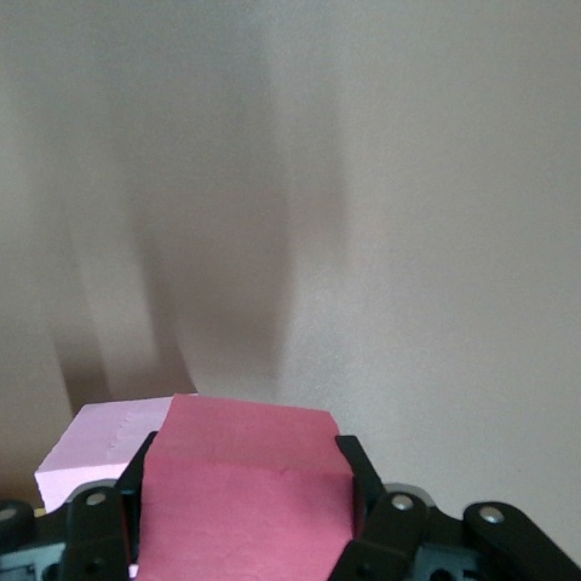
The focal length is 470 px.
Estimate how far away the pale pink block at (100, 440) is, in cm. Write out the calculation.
True size ~ 6.5 cm
Edges: (44, 507), (136, 400)
Size in pixels = sqrt((136 - 44)**2 + (507 - 400)**2) = 141 px
Depth = focal length * true size / size in pixels = 470 * 6.5 / 141 = 21.7 cm
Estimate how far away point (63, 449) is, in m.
0.211
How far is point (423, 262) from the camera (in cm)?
23.7
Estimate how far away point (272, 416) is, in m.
0.161
